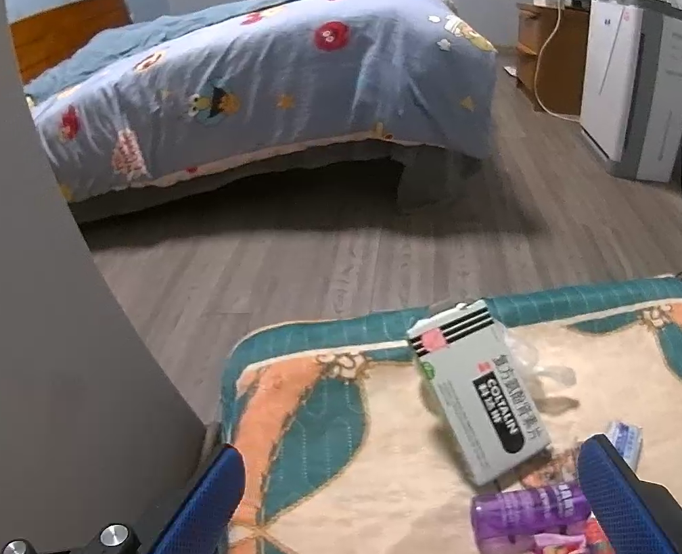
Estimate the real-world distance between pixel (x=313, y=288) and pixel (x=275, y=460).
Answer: 55.3 cm.
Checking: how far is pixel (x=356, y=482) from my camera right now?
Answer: 29.4 cm.
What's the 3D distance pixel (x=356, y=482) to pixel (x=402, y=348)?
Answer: 13.2 cm.
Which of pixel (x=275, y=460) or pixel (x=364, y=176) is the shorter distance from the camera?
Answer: Pixel (x=275, y=460).
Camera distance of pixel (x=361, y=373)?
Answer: 36.6 cm.
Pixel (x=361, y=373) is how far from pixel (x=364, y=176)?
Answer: 92.0 cm.
